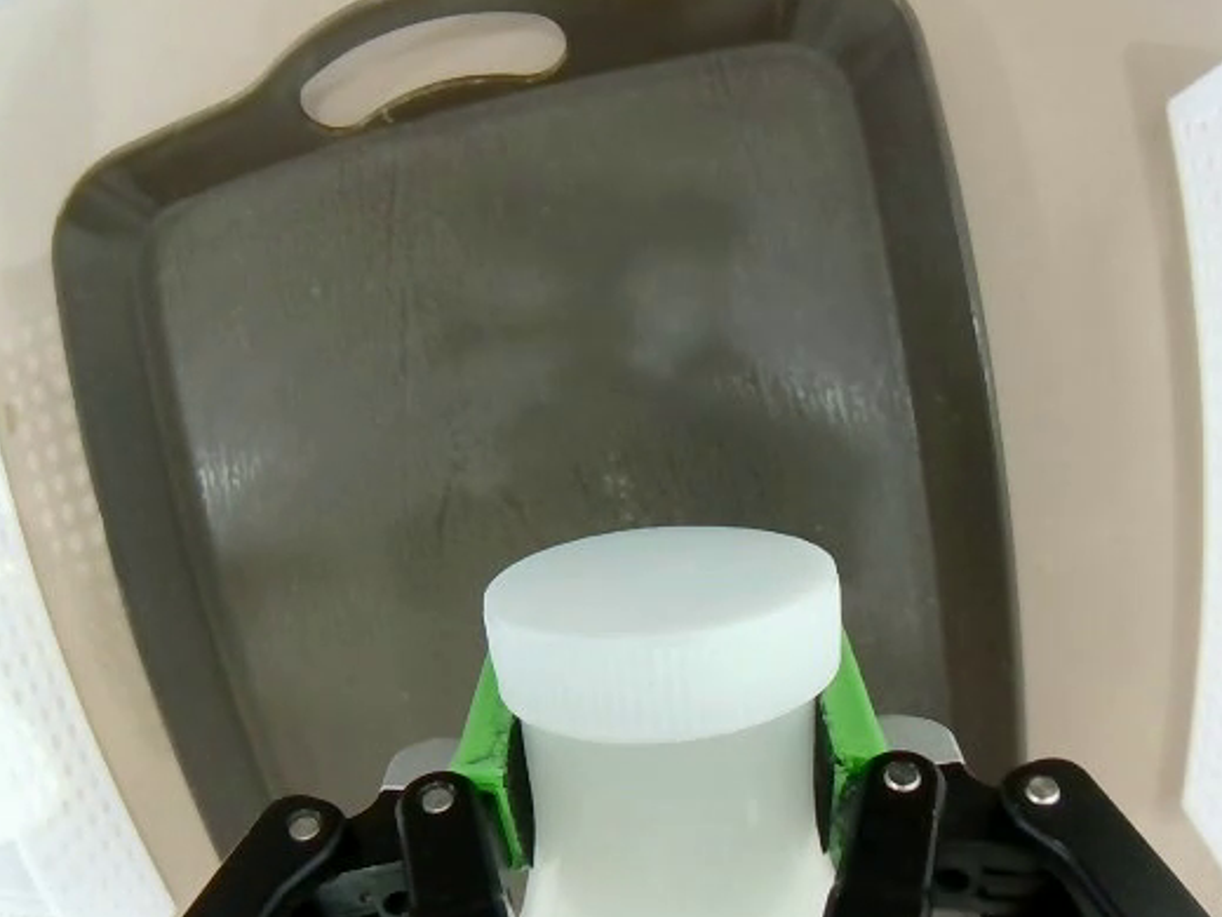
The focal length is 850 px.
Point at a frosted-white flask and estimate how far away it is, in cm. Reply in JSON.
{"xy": [661, 614], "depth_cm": 11.8}
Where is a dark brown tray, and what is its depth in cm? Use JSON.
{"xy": [609, 342], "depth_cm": 24.9}
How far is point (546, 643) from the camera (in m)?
0.114
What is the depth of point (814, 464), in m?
0.254
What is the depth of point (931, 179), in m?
0.227
